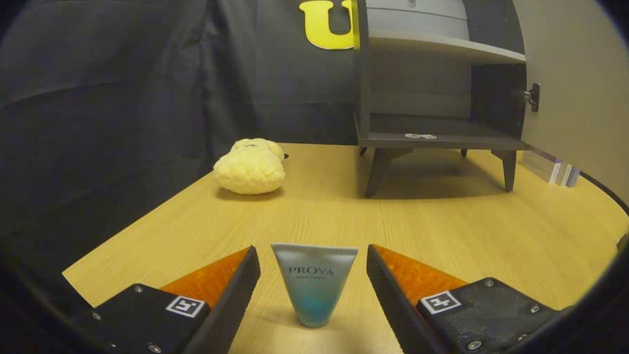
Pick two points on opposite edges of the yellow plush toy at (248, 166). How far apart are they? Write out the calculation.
Physical size ≈ 13.2 cm
Edge pixels: (212, 168), (283, 165)
Size in pixels = √((283 - 212)² + (168 - 165)²) = 71 px
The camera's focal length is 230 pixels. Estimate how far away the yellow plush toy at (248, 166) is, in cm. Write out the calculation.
Depth = focal length × physical size / size in pixels = 230 × 13.2 / 71 = 42.8 cm
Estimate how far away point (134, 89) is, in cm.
57.4
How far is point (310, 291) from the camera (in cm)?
12.6
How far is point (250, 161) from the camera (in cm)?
39.5
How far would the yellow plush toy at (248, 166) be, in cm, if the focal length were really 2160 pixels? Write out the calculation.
Depth = focal length × physical size / size in pixels = 2160 × 13.2 / 71 = 401.6 cm
